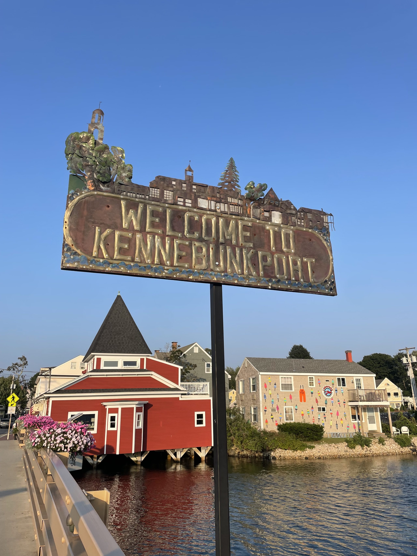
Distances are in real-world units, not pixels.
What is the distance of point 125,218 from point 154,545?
14.2 meters

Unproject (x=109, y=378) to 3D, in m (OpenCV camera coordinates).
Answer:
(-7.83, 7.91, 30.48)

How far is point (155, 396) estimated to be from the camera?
1217 inches

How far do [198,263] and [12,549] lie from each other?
4682 millimetres

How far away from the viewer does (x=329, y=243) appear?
679 centimetres

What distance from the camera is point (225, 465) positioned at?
474 cm

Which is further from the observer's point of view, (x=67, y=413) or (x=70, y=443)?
(x=67, y=413)

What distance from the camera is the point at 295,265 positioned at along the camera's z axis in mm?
6340

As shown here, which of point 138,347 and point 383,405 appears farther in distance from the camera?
point 383,405

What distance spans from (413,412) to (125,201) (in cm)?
6914

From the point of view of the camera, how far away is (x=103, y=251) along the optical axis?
517cm

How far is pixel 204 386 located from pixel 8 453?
18.3m

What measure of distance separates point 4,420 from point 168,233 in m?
70.4

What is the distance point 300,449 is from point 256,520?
19468mm

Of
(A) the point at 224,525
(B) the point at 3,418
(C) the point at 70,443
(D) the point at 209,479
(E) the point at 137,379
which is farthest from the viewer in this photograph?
(B) the point at 3,418

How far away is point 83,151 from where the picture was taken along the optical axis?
5469 mm

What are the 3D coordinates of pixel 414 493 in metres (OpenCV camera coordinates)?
(12.23, 12.79, 22.95)

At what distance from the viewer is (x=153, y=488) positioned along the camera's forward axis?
76.1 feet

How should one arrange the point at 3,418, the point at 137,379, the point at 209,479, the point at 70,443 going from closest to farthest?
the point at 70,443 < the point at 209,479 < the point at 137,379 < the point at 3,418

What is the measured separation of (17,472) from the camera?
13102 millimetres

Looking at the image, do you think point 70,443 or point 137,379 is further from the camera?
point 137,379

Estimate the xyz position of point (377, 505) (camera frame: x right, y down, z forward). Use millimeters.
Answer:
(9026, 12151, 20672)

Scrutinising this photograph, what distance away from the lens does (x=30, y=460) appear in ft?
31.6
